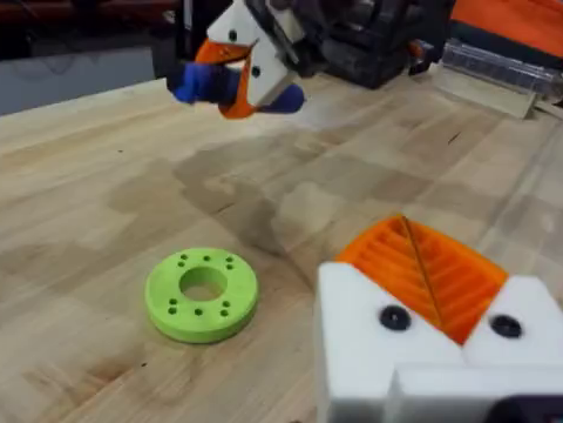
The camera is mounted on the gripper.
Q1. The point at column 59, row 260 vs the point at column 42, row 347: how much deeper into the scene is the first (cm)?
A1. 6.8 cm

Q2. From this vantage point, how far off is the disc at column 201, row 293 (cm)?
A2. 35.8 cm

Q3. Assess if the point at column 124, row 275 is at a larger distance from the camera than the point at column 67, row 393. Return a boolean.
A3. true

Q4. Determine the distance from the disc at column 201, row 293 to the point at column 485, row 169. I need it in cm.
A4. 44.5 cm

